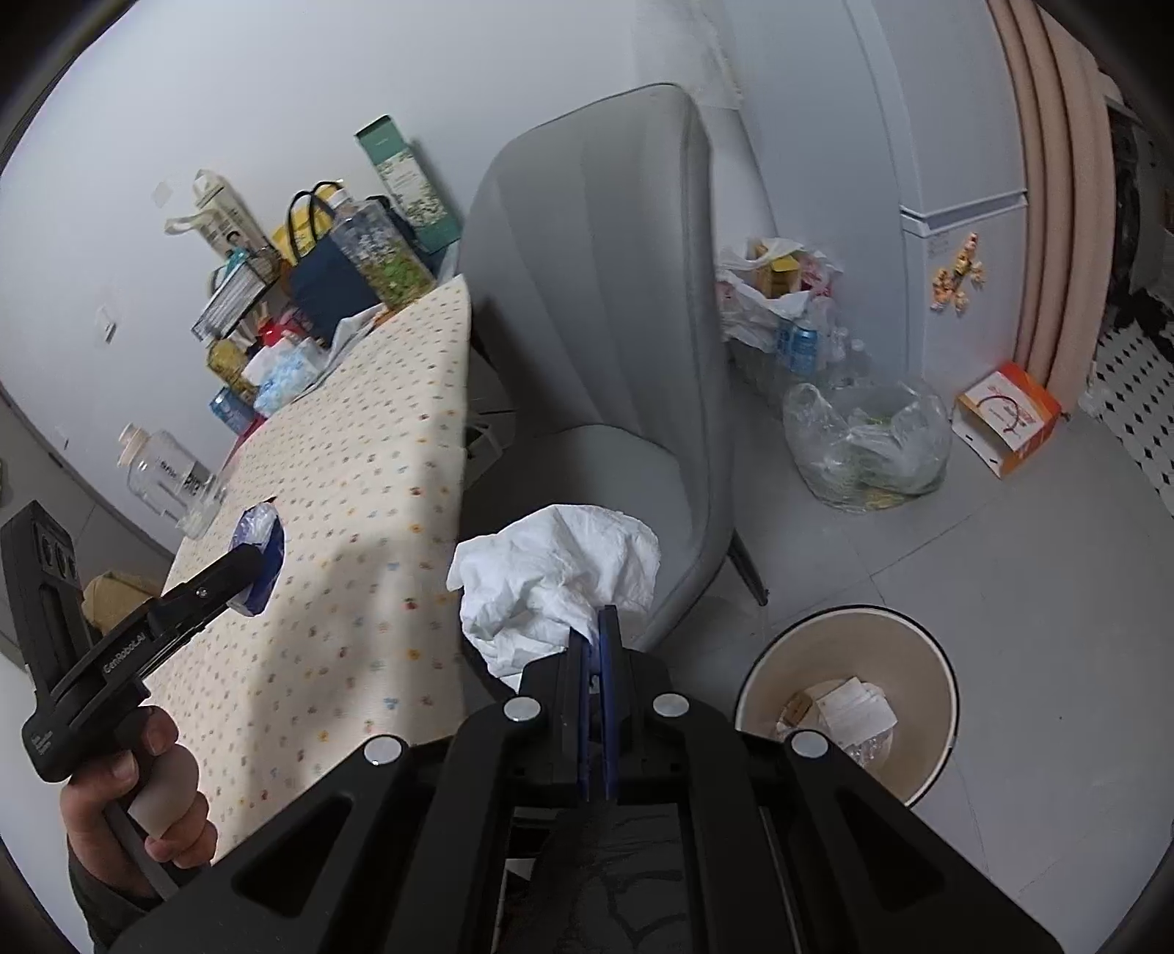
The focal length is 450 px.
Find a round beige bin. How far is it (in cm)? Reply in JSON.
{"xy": [874, 643], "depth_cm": 43.7}
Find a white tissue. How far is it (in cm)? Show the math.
Location: (540, 577)
Endpoints: (462, 626), (658, 545)
Size in pixels = sqrt((658 - 462)^2 + (626 - 545)^2) = 212 px
Physical size: about 6.2 cm
Depth = focal length * physical size / size in pixels = 450 * 6.2 / 212 = 13.2 cm
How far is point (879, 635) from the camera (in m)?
0.417
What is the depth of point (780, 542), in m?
0.921
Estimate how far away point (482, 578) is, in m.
0.124
